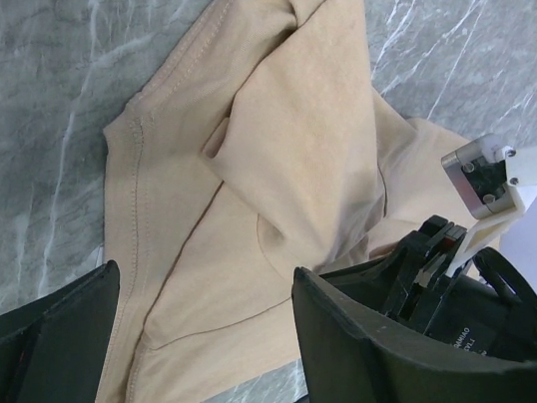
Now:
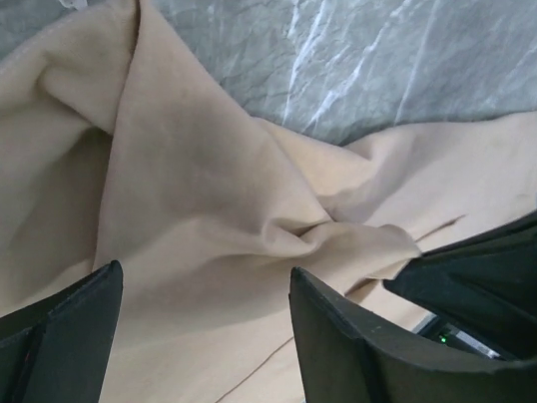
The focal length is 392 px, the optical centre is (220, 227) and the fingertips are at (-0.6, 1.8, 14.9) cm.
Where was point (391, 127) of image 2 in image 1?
[426, 120]
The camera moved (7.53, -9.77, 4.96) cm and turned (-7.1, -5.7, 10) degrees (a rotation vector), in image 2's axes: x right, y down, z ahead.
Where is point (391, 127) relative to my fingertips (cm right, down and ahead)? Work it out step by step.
Same point in image 1: (426, 120)
Lens distortion: small
Corrected for the turn = (426, 120) rotated by (7.1, 5.7, -10) degrees = (462, 15)
Parallax in y = 15 − 127 = -112 px
Pixels from centre = 15 − 227 = -212 px
Depth = (focal length × move down − pixels from centre × move ahead) ÷ parallax = (392 × (-9.77) − (-212) × 4.96) ÷ (-112) = (-3829.84 − (-1051.52)) ÷ (-112) = -2778.32 ÷ (-112) = 24.8 cm
Right of the camera ≈ 11.0 cm
Down from the camera ≈ -6.4 cm
Offset = (right, down, depth) − fingertips = (11.0, -6.4, 24.8) − (-0.6, 1.8, 14.9) = (11.6, -8.2, 9.9) cm
Between the fingers? no
